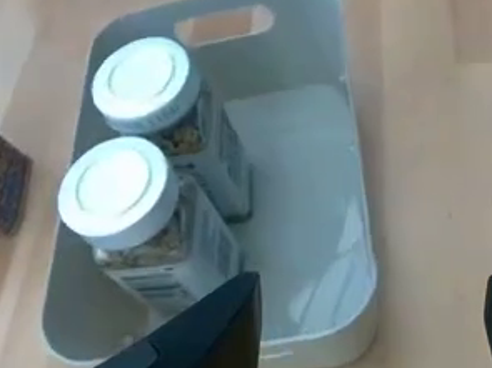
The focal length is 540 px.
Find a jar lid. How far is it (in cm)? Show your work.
Position in the image: (119, 182)
Opposite edges: (70, 229), (165, 161)
Size in pixels = √((165 - 70)² + (229 - 161)²) = 117 px
Actual size ≈ 4.3 cm
Distance = focal length · actual size / size in pixels = 540 · 4.3 / 117 = 19.8 cm
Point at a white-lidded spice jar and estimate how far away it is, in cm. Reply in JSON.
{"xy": [157, 104], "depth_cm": 22.1}
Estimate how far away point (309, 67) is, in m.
0.34
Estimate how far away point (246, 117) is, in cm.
35.1
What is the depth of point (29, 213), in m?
0.35
